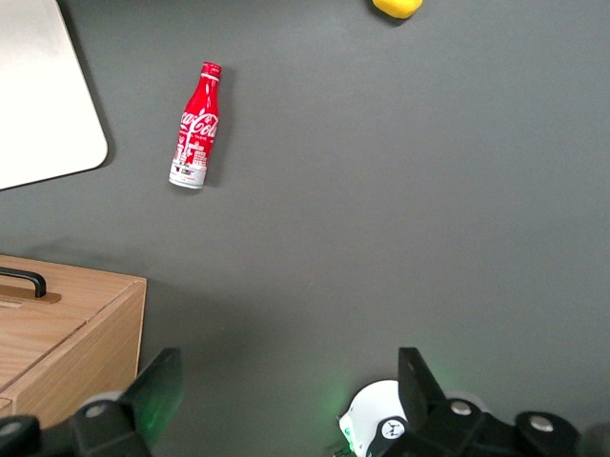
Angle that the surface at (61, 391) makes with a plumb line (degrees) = 1
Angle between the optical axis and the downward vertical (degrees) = 12
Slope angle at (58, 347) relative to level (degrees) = 90
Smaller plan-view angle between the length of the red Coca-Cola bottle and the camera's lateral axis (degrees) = 73
